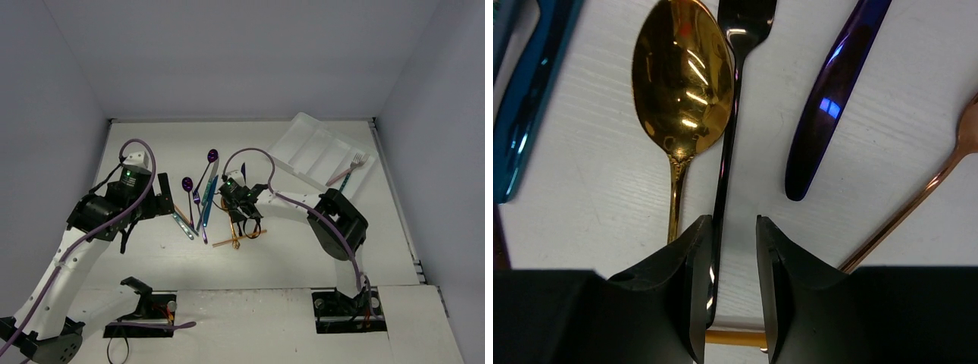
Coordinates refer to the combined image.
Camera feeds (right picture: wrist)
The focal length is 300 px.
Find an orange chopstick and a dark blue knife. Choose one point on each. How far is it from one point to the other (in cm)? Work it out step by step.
Orange chopstick: pixel (734, 337), depth ≈ 17.2 cm
Dark blue knife: pixel (834, 106), depth ≈ 13.2 cm
Offset in the image plane ≈ 13.1 cm
Depth offset = 17.2 - 13.2 = 4.0 cm
Total distance = √(offset in the image plane² + depth offset²) = √(13.1² + 4.0²) = 13.7 cm
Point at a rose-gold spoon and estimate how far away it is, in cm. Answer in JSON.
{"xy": [909, 208], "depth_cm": 15.0}
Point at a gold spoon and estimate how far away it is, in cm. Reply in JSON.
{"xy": [683, 76], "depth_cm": 12.7}
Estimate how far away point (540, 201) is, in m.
0.15
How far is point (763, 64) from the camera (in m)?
0.13
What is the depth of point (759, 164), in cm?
14.5
